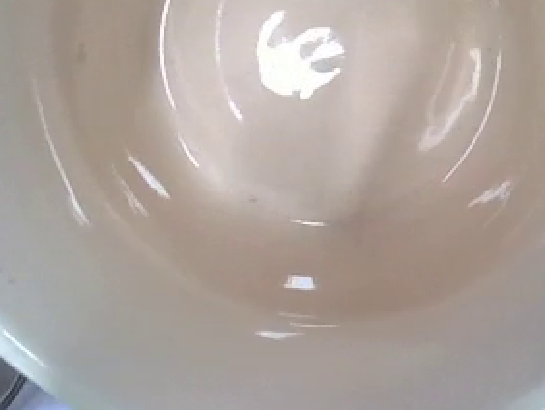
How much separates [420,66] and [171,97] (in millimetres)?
41

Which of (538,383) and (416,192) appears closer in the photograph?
(538,383)

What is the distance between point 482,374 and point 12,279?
0.191 feet

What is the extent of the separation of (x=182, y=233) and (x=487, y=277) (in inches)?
1.89

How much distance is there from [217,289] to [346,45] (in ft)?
0.151

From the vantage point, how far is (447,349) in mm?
99

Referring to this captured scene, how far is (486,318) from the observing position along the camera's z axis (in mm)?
101

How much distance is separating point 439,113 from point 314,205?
26 mm

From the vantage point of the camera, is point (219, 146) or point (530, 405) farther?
point (219, 146)

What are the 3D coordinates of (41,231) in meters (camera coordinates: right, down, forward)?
(-0.029, 0.004, 0.100)

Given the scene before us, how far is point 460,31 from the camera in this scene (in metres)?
0.125

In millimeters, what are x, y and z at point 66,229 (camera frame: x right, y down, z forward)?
(-27, 3, 105)

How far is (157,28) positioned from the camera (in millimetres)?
126

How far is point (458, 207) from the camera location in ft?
0.393

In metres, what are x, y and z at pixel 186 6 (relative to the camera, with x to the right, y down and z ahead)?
(-0.013, -0.032, 0.128)

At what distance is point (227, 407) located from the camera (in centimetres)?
9.4

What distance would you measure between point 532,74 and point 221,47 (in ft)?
0.164

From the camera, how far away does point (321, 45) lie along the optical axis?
0.129 meters

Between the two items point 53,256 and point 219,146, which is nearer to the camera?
point 53,256

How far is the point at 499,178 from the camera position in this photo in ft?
0.382

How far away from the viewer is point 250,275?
4.76 inches
